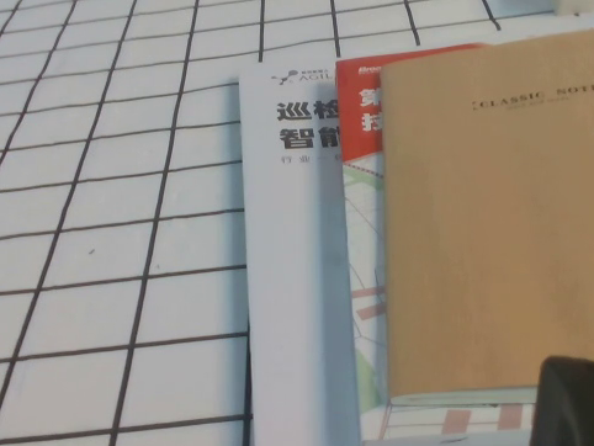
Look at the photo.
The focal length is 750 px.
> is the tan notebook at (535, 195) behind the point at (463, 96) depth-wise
no
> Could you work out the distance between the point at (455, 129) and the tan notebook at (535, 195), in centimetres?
5.9
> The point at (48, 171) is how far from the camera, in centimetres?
44.0
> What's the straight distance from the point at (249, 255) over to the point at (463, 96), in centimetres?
12.9
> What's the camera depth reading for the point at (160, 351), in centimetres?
31.9
